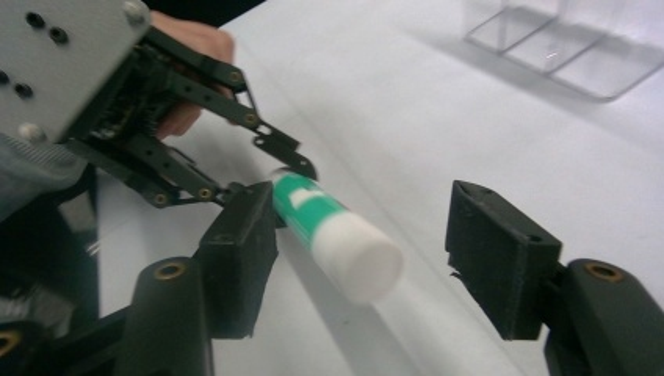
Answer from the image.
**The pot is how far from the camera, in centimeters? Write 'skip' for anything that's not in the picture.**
skip

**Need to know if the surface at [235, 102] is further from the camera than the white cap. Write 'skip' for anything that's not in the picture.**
Yes.

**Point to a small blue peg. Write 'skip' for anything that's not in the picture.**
skip

